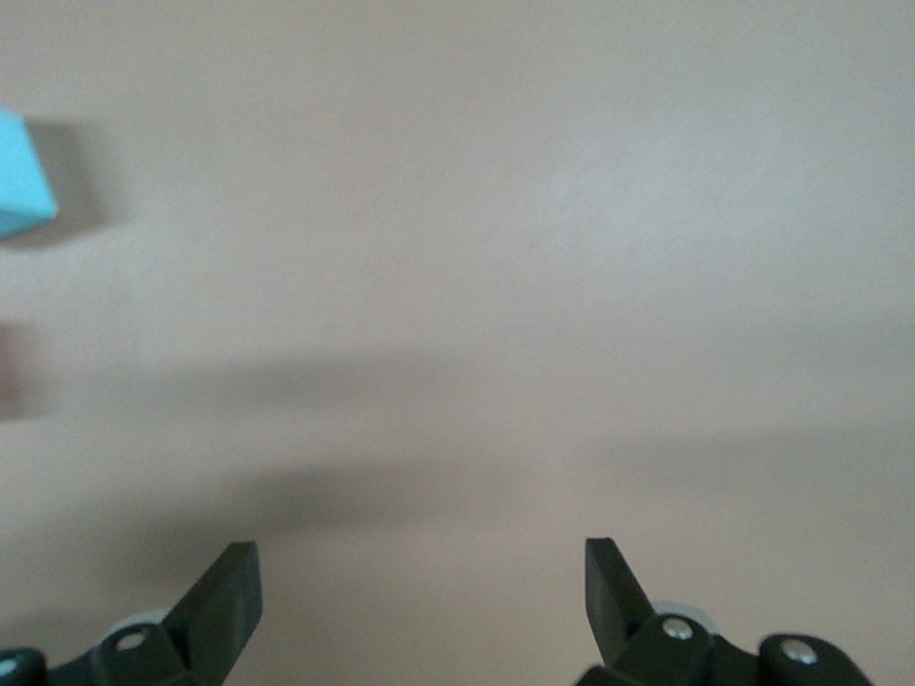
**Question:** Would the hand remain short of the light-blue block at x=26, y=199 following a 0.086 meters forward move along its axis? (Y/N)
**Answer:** Y

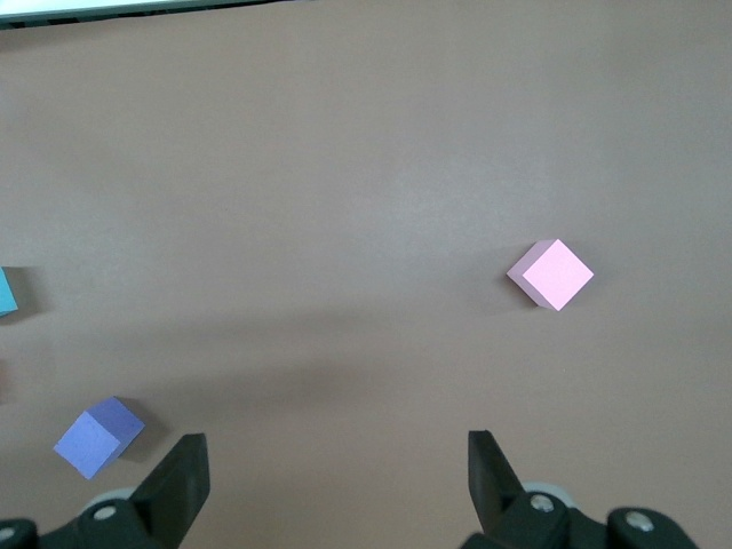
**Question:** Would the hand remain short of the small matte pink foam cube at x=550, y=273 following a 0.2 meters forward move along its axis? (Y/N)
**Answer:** Y

